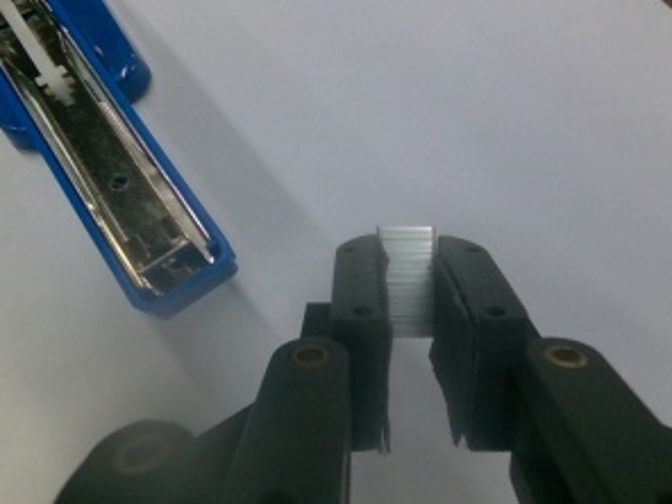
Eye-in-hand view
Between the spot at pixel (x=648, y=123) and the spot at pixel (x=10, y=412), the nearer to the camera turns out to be the spot at pixel (x=10, y=412).
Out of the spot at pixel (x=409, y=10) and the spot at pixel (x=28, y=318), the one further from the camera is the spot at pixel (x=409, y=10).
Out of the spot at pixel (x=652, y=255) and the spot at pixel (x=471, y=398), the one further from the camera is the spot at pixel (x=652, y=255).
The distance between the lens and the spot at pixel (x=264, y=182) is 159 mm.
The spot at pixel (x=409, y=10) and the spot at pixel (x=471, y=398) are 154 mm apart.
